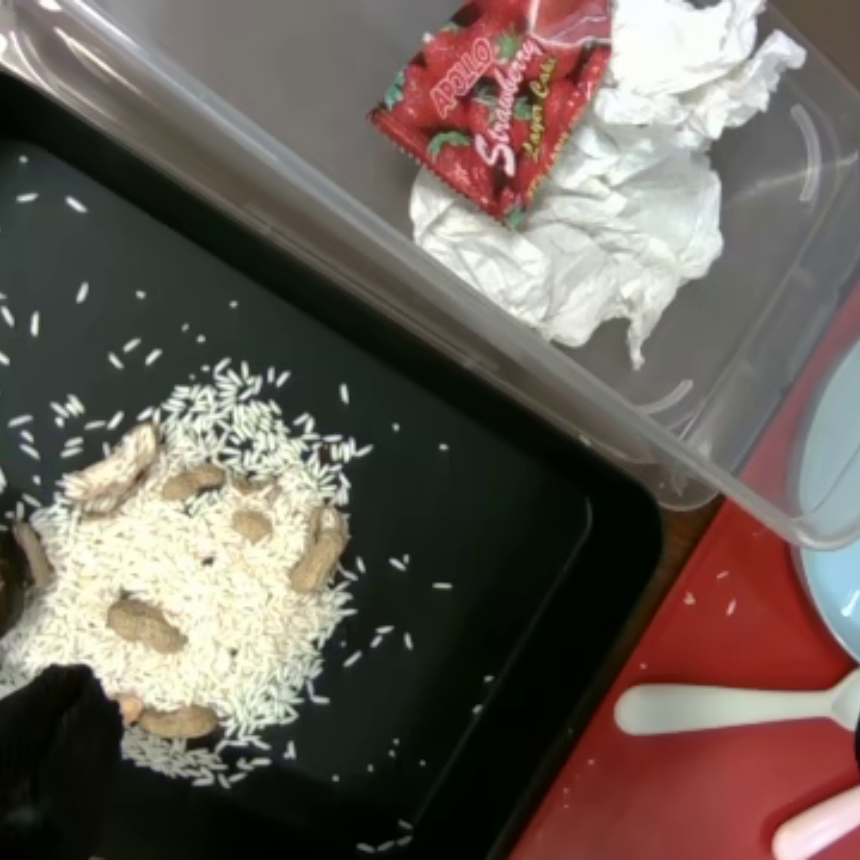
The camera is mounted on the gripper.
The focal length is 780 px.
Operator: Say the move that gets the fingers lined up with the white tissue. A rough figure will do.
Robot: It needs 47 millimeters right and 11 millimeters up.
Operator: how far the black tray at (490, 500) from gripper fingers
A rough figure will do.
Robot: 202 millimeters, roughly.
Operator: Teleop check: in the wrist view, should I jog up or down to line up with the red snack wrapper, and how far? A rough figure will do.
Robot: Just 58 millimeters up.
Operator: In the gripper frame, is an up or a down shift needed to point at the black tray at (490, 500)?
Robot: Shift down.
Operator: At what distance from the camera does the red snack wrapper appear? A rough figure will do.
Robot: It's 251 millimeters away.
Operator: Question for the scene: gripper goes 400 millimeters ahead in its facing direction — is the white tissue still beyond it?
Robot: No.
